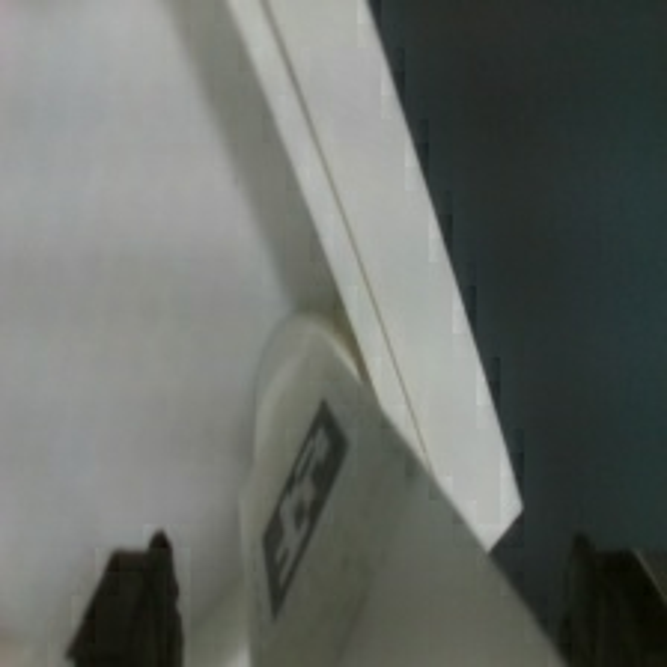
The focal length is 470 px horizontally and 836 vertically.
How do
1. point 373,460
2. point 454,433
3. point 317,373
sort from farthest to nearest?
point 454,433 > point 317,373 > point 373,460

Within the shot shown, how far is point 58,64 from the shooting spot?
0.428 ft

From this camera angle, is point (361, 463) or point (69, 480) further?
point (69, 480)

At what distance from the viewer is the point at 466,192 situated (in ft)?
0.494

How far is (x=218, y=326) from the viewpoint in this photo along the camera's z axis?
143 millimetres

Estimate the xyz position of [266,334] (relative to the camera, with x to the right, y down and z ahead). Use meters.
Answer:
(-0.022, 0.001, 0.145)

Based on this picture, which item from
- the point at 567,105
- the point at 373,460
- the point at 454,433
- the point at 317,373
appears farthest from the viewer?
the point at 567,105

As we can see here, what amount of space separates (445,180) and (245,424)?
3.02 inches

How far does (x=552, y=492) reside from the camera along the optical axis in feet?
0.562

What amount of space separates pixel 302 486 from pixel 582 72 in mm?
122

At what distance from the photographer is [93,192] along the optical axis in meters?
0.134

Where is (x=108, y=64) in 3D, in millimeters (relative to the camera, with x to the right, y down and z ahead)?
(-64, -41, 131)

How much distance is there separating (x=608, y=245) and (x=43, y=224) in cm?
17.7

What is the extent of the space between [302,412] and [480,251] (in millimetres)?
79

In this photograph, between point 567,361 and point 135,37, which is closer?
point 135,37

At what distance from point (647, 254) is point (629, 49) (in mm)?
40

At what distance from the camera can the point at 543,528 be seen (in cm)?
17.3

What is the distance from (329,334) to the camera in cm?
13.3

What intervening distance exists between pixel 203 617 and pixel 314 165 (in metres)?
0.093

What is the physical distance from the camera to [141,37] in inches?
5.19

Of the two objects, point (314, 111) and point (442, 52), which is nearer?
point (314, 111)

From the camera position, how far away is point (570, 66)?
150 millimetres

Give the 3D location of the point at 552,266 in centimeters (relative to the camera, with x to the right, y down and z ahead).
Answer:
(7.2, -1.2, 15.9)
